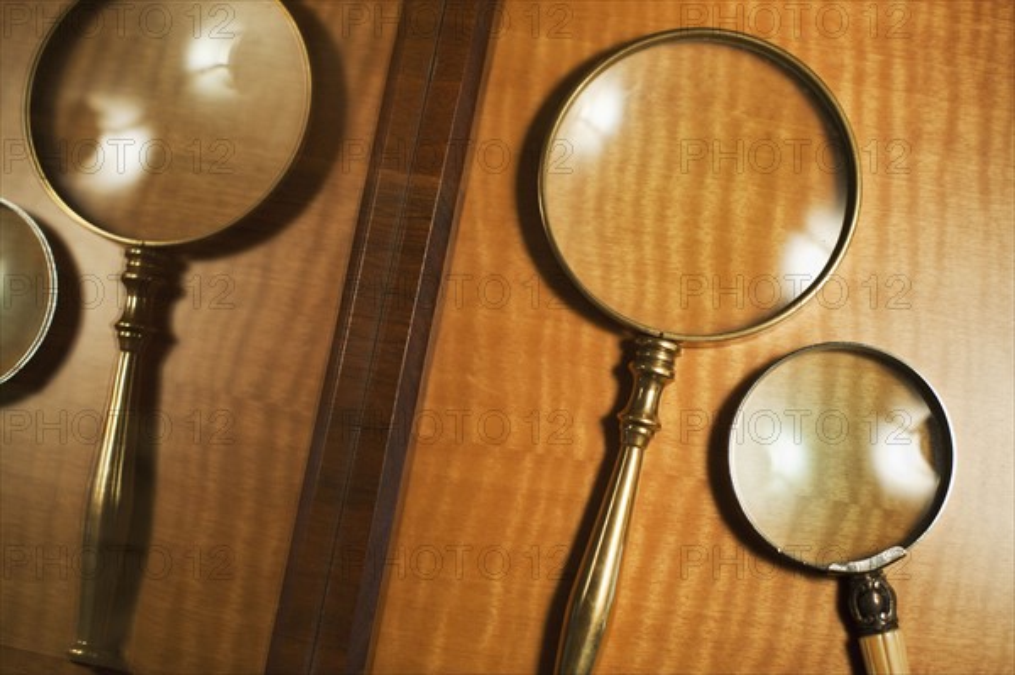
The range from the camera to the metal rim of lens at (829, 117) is 20.1 inches.
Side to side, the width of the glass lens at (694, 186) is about 3.8 inches.
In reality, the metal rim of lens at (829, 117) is 3.9 inches wide.
